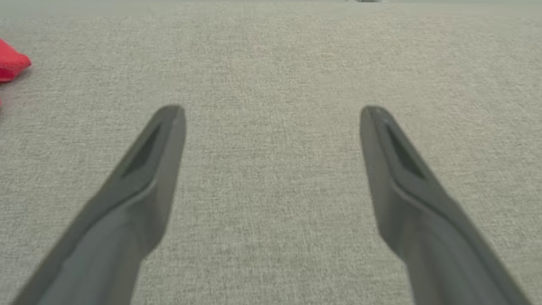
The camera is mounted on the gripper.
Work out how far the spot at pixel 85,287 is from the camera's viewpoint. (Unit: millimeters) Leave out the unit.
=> 66
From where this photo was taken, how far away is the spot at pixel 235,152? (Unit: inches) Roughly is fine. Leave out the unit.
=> 10
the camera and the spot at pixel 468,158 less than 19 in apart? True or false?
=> True
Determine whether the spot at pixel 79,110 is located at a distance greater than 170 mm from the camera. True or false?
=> True
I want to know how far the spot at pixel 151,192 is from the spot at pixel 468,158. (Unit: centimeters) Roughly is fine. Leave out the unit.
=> 22
